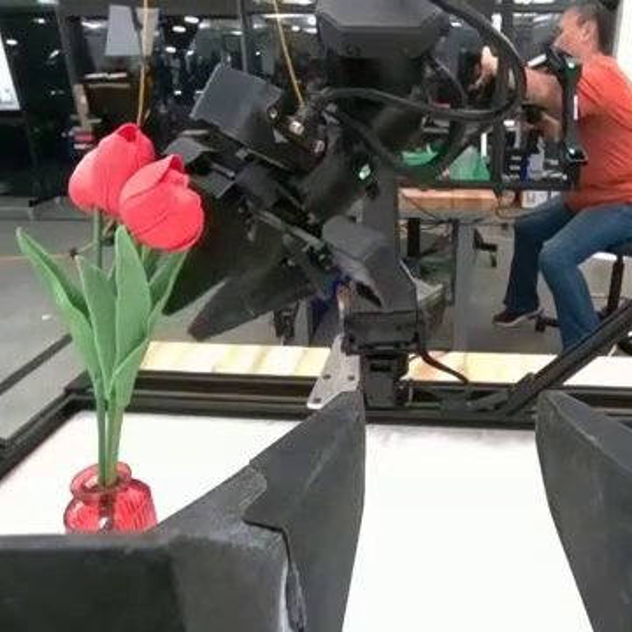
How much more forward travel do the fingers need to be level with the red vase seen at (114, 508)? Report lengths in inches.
Something like 7.5 inches.
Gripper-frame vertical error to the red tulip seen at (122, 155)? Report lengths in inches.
The gripper should go 1.4 inches up.
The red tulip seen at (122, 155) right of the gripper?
No.
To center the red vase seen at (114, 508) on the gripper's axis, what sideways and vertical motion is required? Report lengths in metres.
It's 0.186 metres to the left and 0.171 metres down in the gripper's frame.
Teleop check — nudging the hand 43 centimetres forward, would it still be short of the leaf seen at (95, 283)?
No.
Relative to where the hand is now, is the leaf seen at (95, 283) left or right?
Pretty sure it's left.
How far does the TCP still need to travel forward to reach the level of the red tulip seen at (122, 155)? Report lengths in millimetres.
203 millimetres or so.
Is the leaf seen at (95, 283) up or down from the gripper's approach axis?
In the gripper's frame, pointing straight at the leaf seen at (95, 283) requires the gripper to move down.
